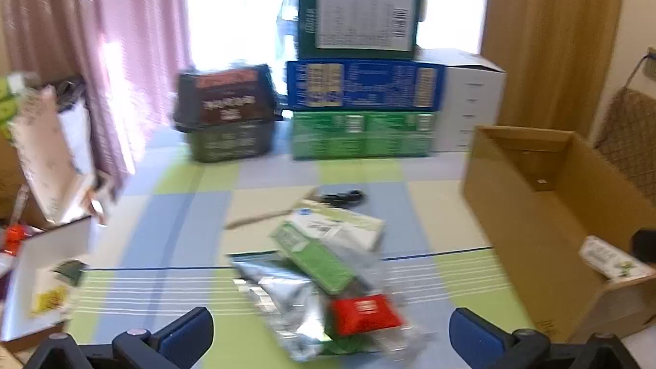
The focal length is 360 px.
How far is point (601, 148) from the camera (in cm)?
82.5
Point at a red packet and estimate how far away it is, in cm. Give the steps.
Pixel: (359, 315)
Endpoints: (334, 318), (392, 308)
Size in pixels = √((392 − 334)² + (318 − 308)²) = 59 px
Real size ≈ 5.9 cm
Depth = focal length × real size / size in pixels = 360 × 5.9 / 59 = 36.0 cm
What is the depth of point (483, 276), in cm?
44.6
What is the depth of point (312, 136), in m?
0.616
